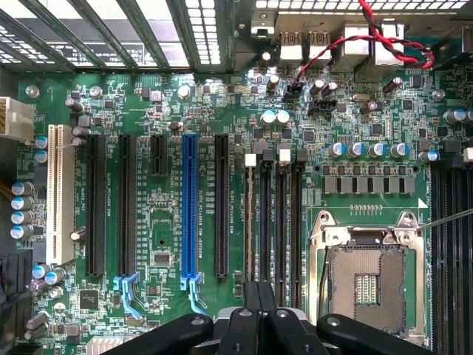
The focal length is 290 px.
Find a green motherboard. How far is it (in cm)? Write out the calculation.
Location: (158, 116)
Endpoints: (66, 213), (429, 206)
Span in pixels = √((429 - 66)² + (213 - 206)²) = 363 px
True span ≈ 23.9 cm
Distance = focal length × true span / span in pixels = 290 × 23.9 / 363 = 19.1 cm
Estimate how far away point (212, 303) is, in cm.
19.1
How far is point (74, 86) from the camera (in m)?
0.193
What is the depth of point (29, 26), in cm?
19.7
